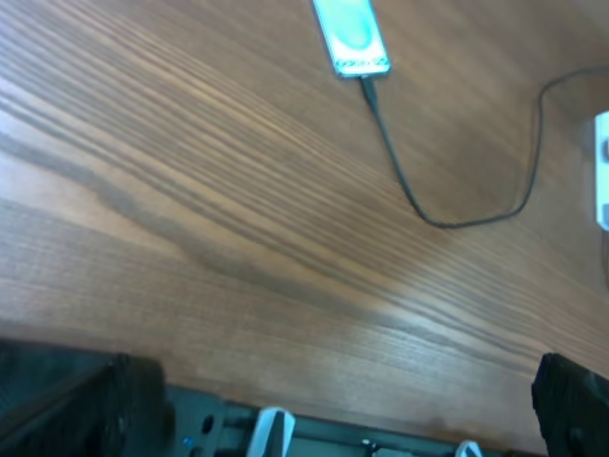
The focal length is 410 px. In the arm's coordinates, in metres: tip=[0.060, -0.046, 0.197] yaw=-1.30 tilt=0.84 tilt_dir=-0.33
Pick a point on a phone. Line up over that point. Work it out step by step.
Phone: at (350, 29)
Spot straight below the gripper: (164, 334)
Offset right in the image ≈ 0.146 m
Offset up in the image ≈ 0.291 m
Image right, in the arm's axes = (cos(yaw), sin(yaw)) = (cos(-1.30), sin(-1.30)) = (0.267, -0.964)
Image up, in the arm's axes = (-sin(yaw), cos(yaw)) = (0.964, 0.267)
Move = offset right × image right + offset up × image up = 0.146 × (0.267, -0.964) + 0.291 × (0.964, 0.267) = (0.320, -0.063) m
Target = tip + move = (0.060, -0.046) + (0.320, -0.063) = (0.380, -0.109) m
Distance to move = √(0.320² + (-0.063)²) = 0.326 m
Already lined up (within 0.02 m)? 0.326 ≥ 0.02, so no
